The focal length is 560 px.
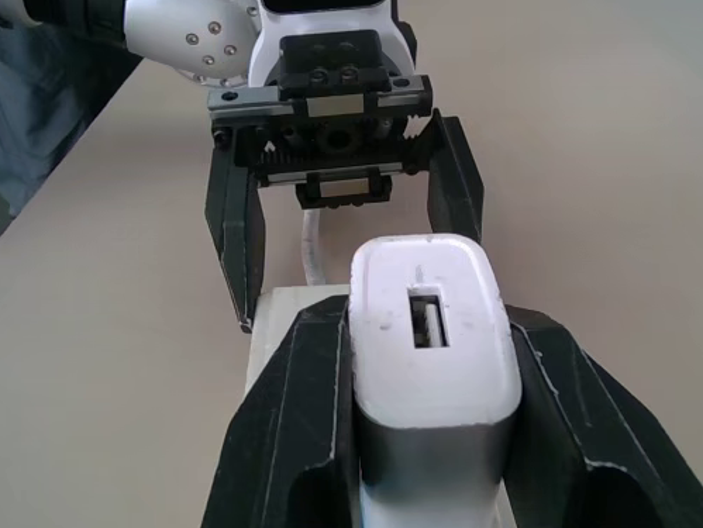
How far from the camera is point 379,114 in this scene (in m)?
0.185

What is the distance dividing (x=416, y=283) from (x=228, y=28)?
0.684ft

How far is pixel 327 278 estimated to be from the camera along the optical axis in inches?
8.48

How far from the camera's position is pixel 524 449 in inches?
2.79

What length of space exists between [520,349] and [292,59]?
139mm

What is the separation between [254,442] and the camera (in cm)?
6.2

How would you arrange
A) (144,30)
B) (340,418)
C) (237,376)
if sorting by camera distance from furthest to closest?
(144,30) > (237,376) > (340,418)

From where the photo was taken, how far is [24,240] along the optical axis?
0.243m

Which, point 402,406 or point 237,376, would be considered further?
point 237,376

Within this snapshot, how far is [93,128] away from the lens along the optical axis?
1.054 feet

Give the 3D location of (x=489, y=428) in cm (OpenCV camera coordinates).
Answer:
(1.7, 2.0, 6.8)

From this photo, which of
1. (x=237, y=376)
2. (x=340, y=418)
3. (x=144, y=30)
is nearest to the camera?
(x=340, y=418)

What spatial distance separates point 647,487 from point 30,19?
0.291m

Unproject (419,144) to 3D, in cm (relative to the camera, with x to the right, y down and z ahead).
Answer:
(2.5, -4.3, 20.1)

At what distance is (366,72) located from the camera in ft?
0.586

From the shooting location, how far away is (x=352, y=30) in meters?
0.187

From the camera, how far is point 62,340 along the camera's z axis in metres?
0.197

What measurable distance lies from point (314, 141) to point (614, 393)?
15.2 centimetres

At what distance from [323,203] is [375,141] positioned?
3.1 cm

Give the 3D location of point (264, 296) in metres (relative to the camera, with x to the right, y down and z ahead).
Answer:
(-0.025, 0.009, 0.161)

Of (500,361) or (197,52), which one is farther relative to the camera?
(197,52)

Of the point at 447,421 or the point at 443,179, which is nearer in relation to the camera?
the point at 447,421

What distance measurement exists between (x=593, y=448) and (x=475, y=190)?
5.05 inches
